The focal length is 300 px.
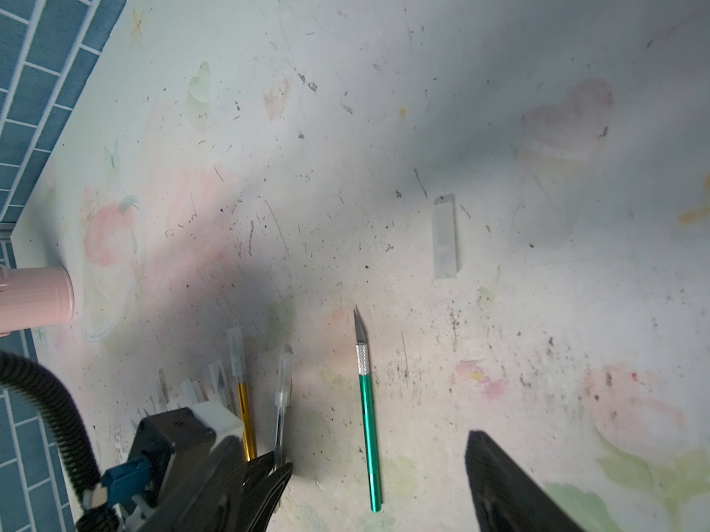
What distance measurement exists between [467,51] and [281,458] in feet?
1.03

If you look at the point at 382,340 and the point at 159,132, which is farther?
the point at 159,132

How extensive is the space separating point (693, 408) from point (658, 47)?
0.15 m

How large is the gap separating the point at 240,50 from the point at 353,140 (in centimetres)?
14.0

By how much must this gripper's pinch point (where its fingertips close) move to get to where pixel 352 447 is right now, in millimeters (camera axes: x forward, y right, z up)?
(134, 0, -77)

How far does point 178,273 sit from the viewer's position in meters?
0.33

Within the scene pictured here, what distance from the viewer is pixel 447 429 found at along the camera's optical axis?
0.19m

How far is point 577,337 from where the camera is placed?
0.15 m

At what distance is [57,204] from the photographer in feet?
1.59

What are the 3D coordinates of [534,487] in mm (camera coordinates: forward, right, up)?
(71, 42, -49)

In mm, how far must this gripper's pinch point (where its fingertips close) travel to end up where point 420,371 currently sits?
113

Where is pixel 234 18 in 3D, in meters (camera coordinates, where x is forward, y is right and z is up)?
(0.257, -0.102, 0.195)

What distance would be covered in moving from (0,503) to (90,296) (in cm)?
48.3

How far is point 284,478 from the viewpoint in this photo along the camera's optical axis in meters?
0.24

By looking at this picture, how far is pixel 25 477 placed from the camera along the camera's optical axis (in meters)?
0.58

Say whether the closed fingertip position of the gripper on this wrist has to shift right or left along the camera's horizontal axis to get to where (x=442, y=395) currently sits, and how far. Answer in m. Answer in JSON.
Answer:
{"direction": "right", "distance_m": 0.058}

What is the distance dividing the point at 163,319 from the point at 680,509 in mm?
434

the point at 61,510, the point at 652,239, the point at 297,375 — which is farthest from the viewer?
the point at 61,510

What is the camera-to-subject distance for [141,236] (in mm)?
359

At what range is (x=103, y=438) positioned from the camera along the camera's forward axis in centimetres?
46.7

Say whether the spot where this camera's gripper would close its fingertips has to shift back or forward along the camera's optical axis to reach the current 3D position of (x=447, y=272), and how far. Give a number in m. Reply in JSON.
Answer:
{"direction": "forward", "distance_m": 0.083}

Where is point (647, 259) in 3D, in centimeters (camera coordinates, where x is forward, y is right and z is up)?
(14.1, 13.3, 0.3)

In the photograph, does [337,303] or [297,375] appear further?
[297,375]

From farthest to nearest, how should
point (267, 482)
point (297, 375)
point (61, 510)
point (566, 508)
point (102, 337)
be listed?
point (61, 510) > point (102, 337) > point (297, 375) > point (267, 482) > point (566, 508)

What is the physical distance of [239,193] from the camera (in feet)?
0.88

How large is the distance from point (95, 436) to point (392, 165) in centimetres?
63.6

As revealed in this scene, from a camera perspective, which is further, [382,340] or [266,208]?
[266,208]
